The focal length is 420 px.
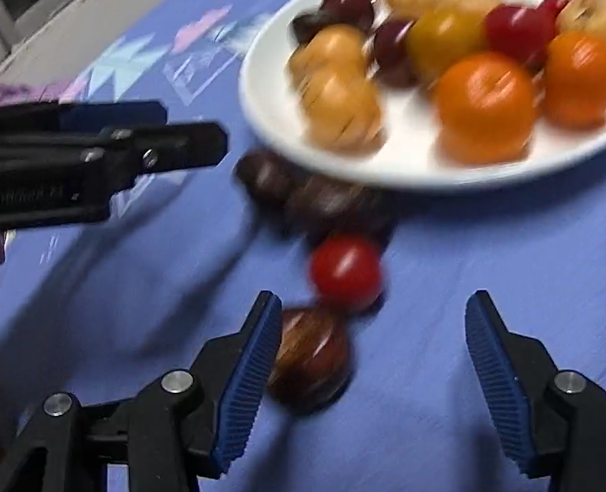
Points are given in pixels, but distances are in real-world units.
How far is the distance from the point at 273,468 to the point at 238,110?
0.230 m

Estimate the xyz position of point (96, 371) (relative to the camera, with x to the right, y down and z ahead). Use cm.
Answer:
(-11.2, 6.9, 19.9)

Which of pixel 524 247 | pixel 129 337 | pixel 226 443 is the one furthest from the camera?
pixel 129 337

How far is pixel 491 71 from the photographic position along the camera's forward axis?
153 mm

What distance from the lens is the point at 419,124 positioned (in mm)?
209

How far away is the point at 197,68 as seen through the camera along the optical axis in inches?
13.79

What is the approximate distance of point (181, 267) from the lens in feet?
0.719

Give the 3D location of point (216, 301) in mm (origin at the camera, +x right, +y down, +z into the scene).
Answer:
(-42, 27, 199)

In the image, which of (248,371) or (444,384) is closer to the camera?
(248,371)

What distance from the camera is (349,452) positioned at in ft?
0.461

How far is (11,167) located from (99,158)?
0.028 meters

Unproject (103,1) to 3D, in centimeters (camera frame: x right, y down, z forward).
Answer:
(-70.8, -77.7, 112.2)

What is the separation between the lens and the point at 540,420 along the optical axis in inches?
2.41

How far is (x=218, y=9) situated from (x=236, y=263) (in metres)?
0.363

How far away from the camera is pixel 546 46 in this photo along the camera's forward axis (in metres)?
0.149

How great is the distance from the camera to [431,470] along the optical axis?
0.415 feet

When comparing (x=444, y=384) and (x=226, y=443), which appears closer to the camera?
(x=226, y=443)

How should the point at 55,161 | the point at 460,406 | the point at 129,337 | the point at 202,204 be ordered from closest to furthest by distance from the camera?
the point at 55,161 < the point at 460,406 < the point at 129,337 < the point at 202,204

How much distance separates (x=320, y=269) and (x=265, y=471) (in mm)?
83

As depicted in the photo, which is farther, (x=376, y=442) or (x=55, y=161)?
(x=376, y=442)

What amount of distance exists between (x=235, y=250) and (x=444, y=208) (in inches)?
4.11

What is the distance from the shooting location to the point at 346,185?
0.163 meters

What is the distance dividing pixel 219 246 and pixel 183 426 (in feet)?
0.497
